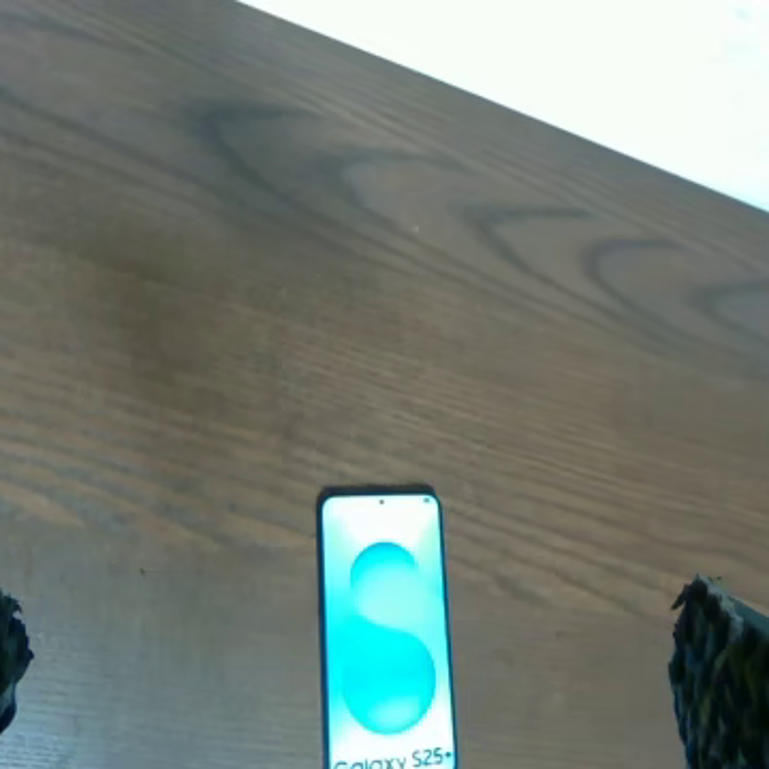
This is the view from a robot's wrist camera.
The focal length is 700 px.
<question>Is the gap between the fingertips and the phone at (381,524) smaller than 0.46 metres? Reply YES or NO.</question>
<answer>YES</answer>
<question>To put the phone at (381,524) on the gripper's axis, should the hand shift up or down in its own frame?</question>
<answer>down</answer>
